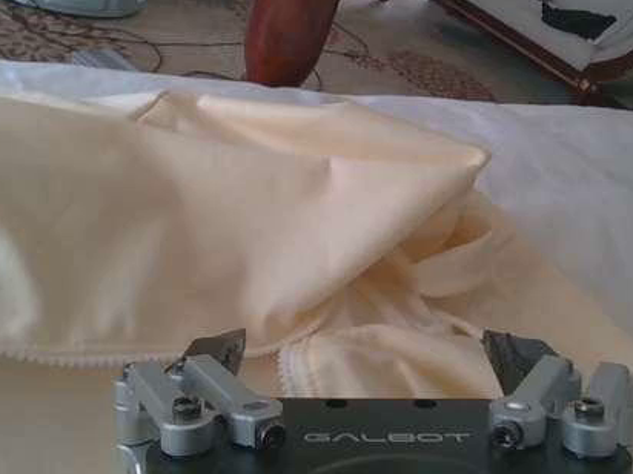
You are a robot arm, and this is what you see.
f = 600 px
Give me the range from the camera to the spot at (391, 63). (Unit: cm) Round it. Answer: 279 cm
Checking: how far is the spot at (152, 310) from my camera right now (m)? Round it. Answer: 0.27 m
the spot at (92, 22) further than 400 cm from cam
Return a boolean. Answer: False
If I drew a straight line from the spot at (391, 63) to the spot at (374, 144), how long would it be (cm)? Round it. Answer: 260 cm
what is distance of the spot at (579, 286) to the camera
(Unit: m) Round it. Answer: 0.42 m
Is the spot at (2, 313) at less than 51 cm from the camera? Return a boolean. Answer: True
